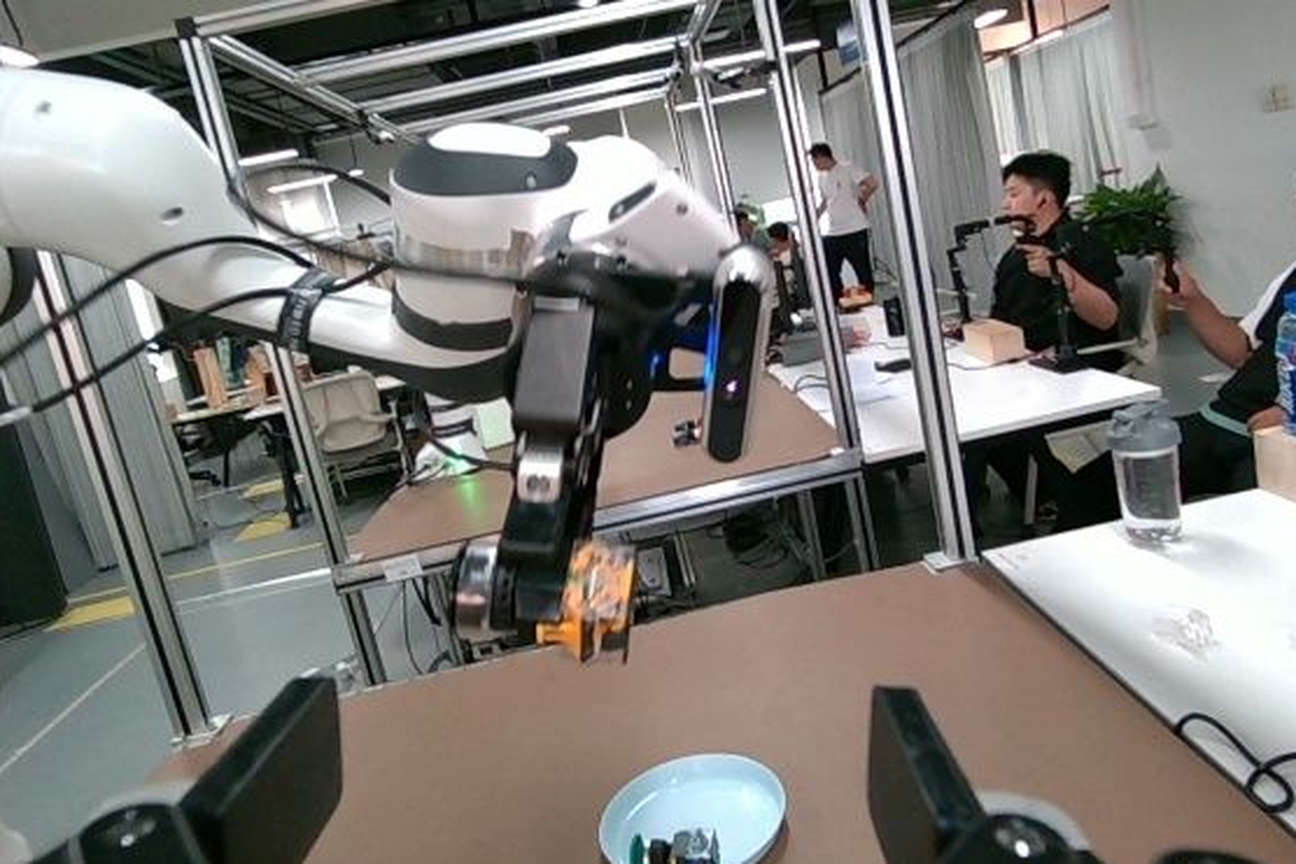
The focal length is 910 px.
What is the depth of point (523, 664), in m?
1.307
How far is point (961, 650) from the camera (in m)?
1.103
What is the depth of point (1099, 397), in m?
2.085
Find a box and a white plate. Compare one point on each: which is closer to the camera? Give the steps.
Box: at (996, 343), depth: about 262.8 cm
White plate: at (726, 792), depth: about 91.4 cm
Compare the depths: 91.4 < 262.8
Answer: white plate
